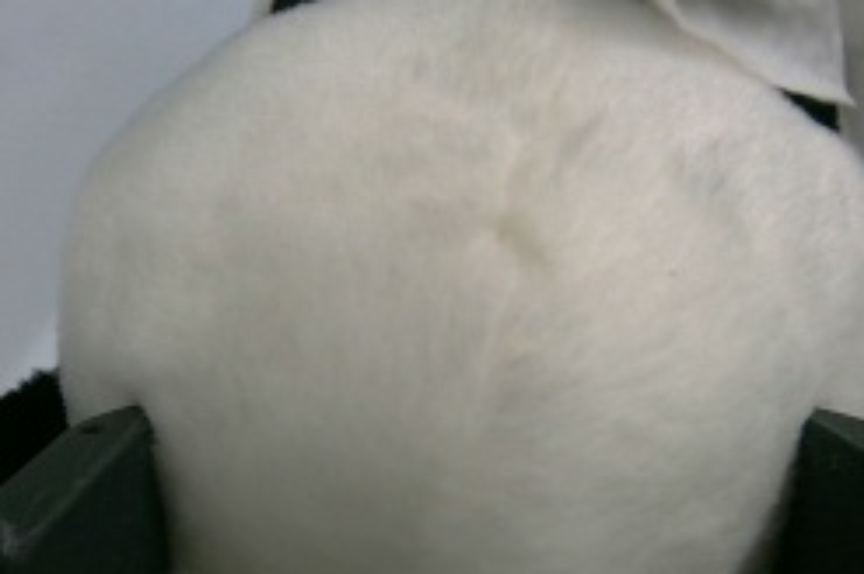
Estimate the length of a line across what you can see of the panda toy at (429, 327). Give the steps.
Physical size ≈ 9.7 cm
Edge pixels: (100, 162), (778, 502)
Size in the image = √((778 − 100)² + (502 − 162)²) = 758 px
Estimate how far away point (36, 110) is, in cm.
26.2
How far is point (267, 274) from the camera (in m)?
0.088
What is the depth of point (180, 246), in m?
0.092
